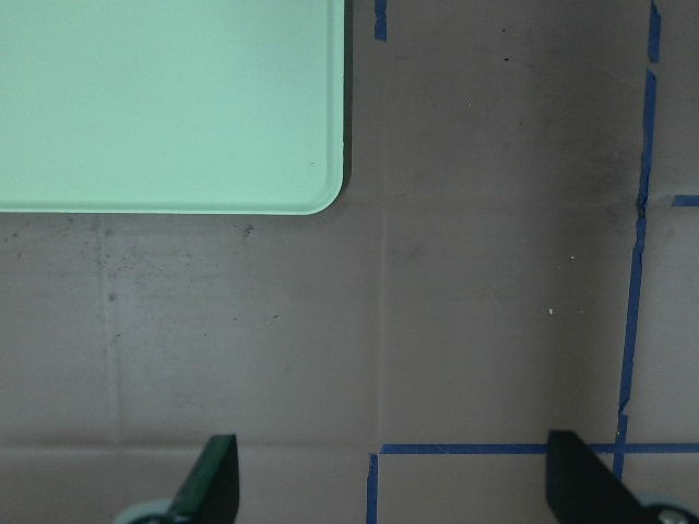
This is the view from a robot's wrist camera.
Query: Estimate the distance between the camera and the spot at pixel x=547, y=226. Use cm. Number only.
Result: 45.4
Query: What's the distance from my viewpoint to the spot at pixel x=680, y=195? Use cm. Number only.
Result: 45.0
Query: the depth at the spot at pixel x=131, y=441? Use cm. Number only.
Result: 47.6
Query: Estimate the distance that separates the spot at pixel x=10, y=35 and the spot at pixel x=131, y=441. Use cm. Number only.
Result: 37.1
Query: How far into the scene is the spot at pixel x=517, y=450, counting from the camera? Use cm. Number only.
Result: 48.4
Query: Depth reading at the spot at pixel x=10, y=35? Use cm. Number only.
Result: 42.0
